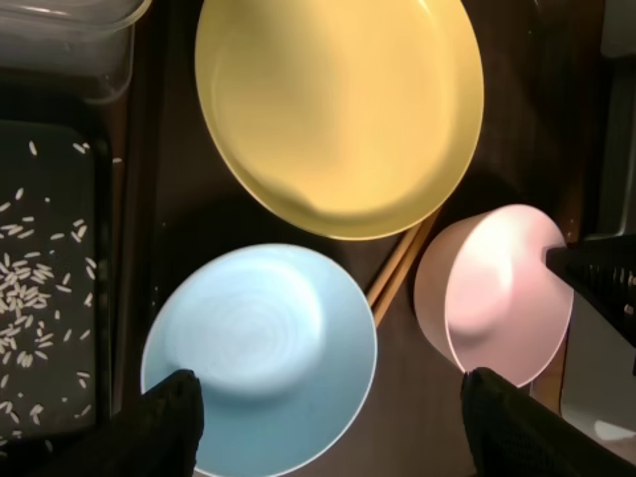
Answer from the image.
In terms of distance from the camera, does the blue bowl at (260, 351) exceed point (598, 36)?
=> no
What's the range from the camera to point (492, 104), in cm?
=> about 31.4 cm
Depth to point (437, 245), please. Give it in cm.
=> about 28.5 cm
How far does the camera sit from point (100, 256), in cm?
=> about 22.3 cm
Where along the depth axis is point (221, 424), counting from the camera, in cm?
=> about 23.9 cm
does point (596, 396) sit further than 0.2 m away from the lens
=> yes
